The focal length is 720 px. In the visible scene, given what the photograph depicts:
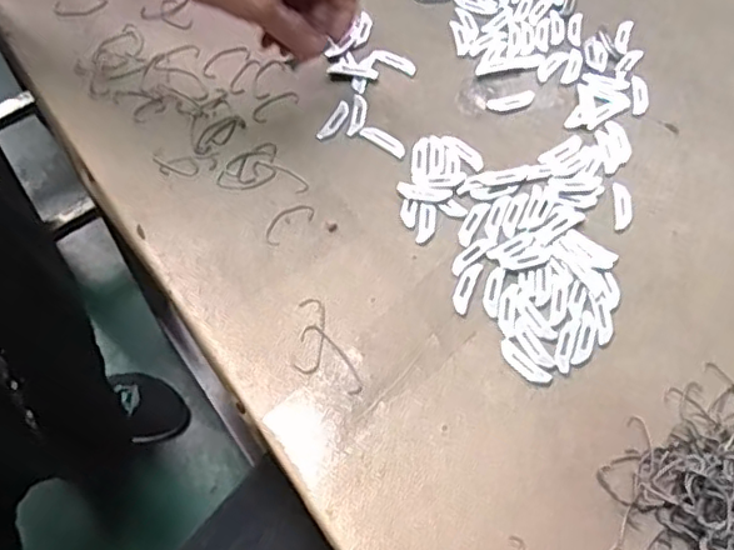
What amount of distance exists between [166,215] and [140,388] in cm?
76.9

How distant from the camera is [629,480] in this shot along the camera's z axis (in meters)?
0.382

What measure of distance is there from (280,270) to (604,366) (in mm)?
203

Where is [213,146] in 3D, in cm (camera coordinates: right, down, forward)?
(-10.3, -8.6, 48.4)

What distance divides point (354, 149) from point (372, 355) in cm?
15.1

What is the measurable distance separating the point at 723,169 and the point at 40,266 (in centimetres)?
62.3

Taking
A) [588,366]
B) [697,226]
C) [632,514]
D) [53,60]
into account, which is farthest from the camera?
[53,60]

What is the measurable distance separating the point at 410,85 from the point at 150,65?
0.185 meters

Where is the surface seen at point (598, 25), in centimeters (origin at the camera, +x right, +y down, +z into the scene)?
(17.8, -19.2, 54.4)

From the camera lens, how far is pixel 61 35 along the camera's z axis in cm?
51.8

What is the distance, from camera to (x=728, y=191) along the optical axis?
18.73 inches

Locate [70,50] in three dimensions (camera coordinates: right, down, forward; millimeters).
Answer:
(-208, -158, 512)

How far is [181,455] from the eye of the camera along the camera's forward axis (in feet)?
3.888

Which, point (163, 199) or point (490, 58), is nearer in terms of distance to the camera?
point (163, 199)

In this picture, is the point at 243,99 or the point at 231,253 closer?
the point at 231,253

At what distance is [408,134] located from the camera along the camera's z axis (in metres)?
0.493

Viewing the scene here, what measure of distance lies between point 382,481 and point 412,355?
0.075 metres

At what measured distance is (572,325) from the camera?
16.80 inches

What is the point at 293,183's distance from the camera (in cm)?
47.3

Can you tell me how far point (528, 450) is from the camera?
39.3cm

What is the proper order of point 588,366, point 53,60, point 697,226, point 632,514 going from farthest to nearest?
point 53,60
point 697,226
point 588,366
point 632,514

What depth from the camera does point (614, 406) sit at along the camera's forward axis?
1.326 ft

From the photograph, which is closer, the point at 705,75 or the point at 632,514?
the point at 632,514
